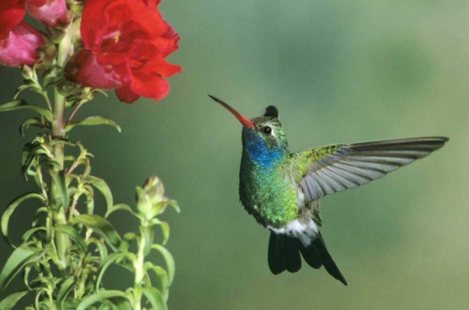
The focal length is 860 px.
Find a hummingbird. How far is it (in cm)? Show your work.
Position in the image: (308, 183)
Endpoints: (244, 207), (447, 138)
Span in pixels = sqrt((447 - 244)^2 + (207 - 138)^2) = 214 px
True span: about 6.8 cm
Depth = focal length * true span / span in pixels = 860 * 6.8 / 214 = 27.3 cm
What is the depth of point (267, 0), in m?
0.32
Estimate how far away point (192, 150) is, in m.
0.33
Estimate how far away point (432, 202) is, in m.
0.32
